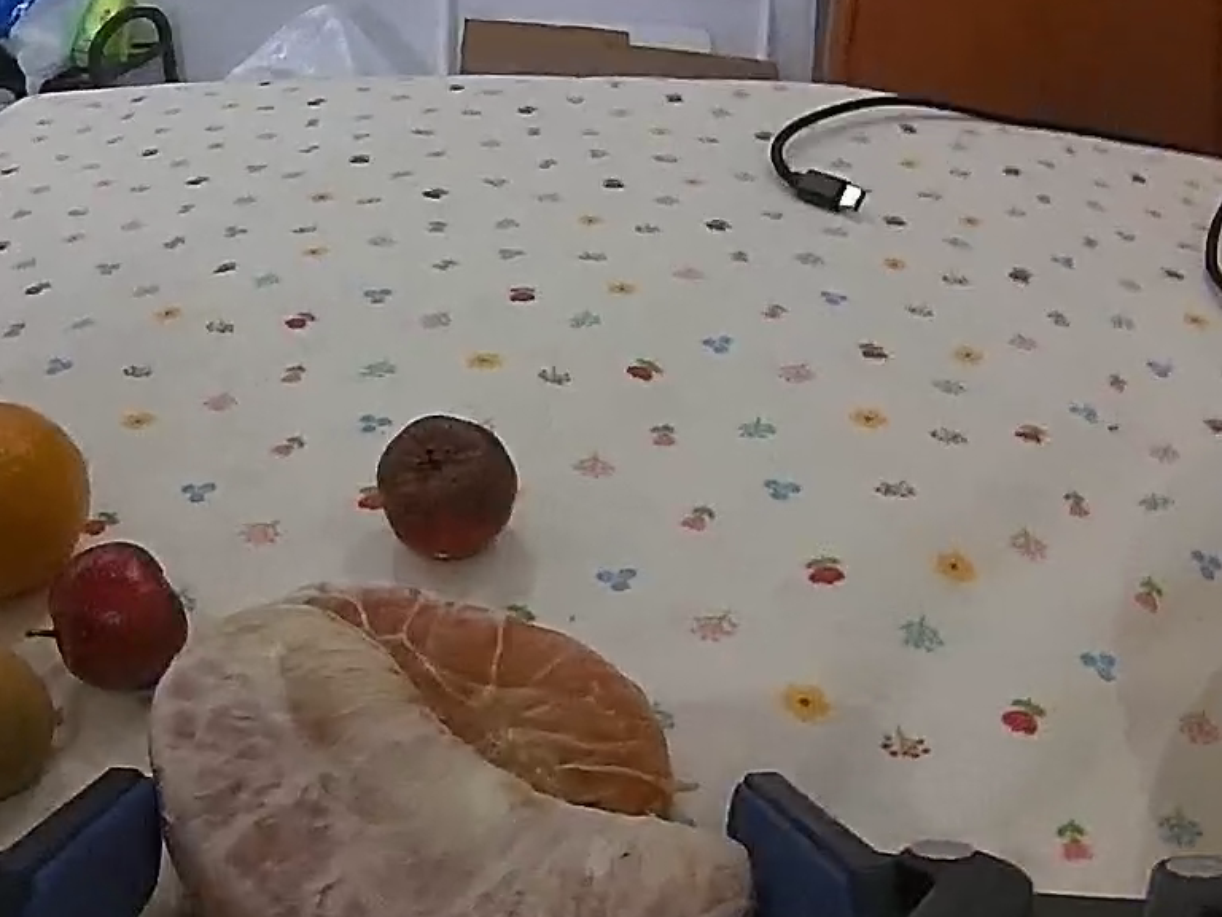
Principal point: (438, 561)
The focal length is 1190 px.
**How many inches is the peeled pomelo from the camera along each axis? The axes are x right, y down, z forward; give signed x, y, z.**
(-0.1, 1.4, 6.0)

